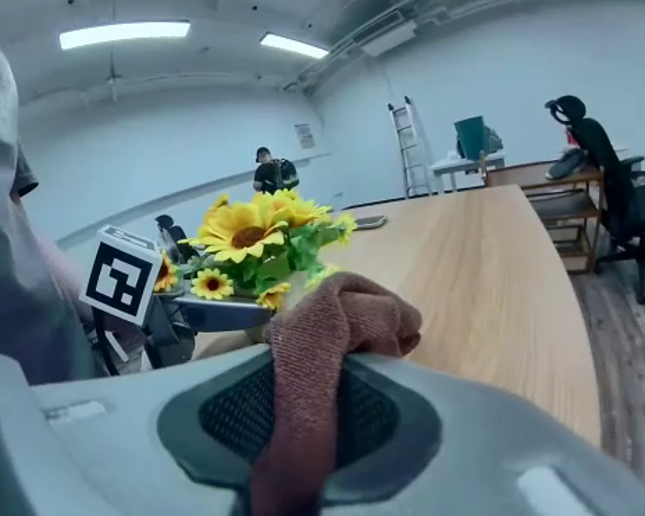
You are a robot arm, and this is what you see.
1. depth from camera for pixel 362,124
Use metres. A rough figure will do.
3.9
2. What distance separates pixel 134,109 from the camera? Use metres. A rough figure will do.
1.8
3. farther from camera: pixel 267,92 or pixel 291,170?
pixel 267,92
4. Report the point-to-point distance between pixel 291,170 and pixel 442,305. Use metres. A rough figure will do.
2.9
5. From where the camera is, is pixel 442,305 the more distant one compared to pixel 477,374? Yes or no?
Yes
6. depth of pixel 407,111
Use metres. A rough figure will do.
3.2
